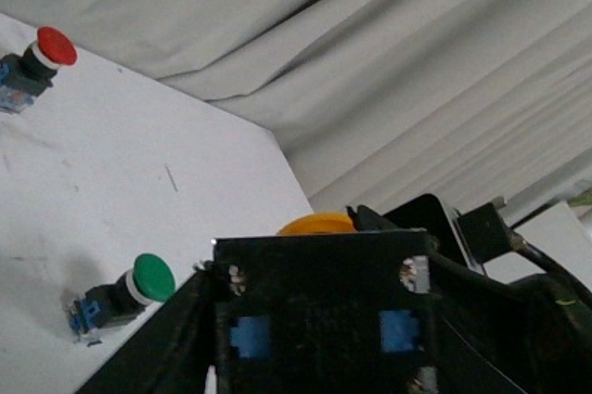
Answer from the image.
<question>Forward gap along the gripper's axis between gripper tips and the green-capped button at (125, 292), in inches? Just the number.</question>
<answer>9.1</answer>
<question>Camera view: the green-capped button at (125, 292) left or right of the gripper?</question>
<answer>left</answer>
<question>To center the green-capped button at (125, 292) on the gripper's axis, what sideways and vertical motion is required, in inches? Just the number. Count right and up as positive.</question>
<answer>(-5.5, -8.9)</answer>
